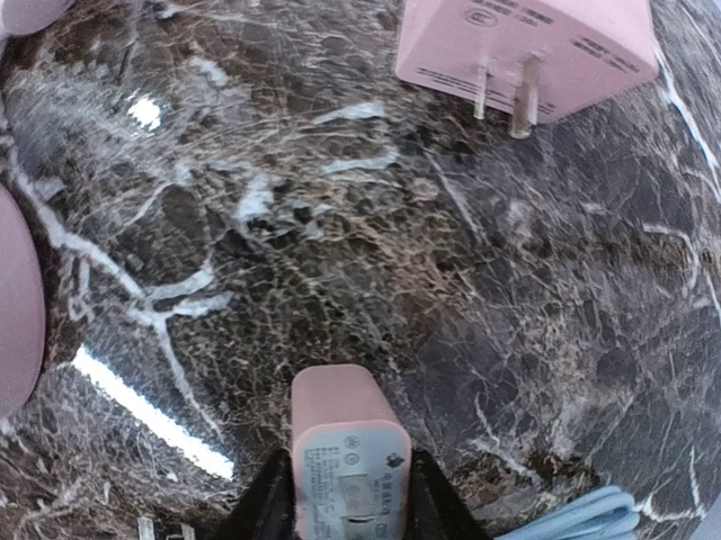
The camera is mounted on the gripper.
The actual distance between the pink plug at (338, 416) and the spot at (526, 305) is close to 8 centimeters.
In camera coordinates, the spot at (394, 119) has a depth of 12 centimeters.
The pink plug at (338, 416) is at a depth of 8 centimeters.
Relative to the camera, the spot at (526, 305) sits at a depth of 13 centimeters.
